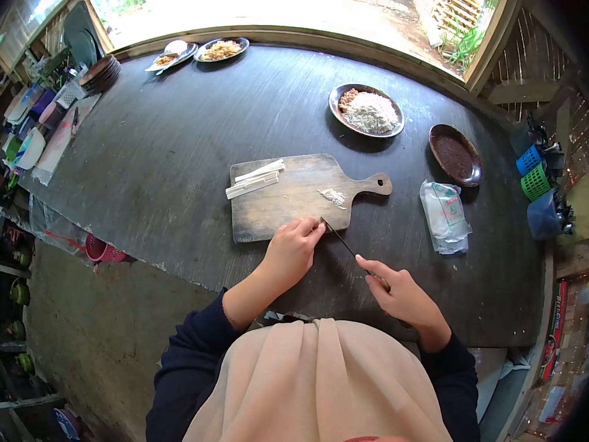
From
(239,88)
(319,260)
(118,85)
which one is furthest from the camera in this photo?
(118,85)

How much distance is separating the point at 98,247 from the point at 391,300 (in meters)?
1.662

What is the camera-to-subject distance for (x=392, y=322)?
35.5 cm

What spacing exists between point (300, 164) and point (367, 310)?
300 mm

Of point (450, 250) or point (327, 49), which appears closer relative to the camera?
point (450, 250)

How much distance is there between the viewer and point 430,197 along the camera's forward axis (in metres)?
0.421

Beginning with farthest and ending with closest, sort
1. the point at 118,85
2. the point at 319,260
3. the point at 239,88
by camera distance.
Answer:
the point at 118,85, the point at 239,88, the point at 319,260

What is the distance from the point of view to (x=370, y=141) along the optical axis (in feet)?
1.544

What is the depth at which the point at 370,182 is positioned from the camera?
43.1cm

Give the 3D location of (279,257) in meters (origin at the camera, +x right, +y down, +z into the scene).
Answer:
(-0.022, 0.052, 0.326)

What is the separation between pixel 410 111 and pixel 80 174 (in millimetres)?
1006

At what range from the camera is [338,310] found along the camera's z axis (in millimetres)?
370

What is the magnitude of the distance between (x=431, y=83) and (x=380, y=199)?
0.531 meters

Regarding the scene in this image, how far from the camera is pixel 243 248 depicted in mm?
395

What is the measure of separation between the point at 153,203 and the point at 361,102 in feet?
1.733

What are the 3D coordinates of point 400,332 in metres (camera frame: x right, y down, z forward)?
(0.202, 0.203, 0.350)

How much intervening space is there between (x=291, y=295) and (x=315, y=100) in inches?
18.16

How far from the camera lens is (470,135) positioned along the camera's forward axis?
525 mm

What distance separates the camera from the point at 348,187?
1.399 feet

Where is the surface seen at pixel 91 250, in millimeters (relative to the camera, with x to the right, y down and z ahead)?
(-1363, 186, 1053)

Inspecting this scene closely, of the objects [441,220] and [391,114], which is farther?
[391,114]

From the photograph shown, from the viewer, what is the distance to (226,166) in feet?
1.460
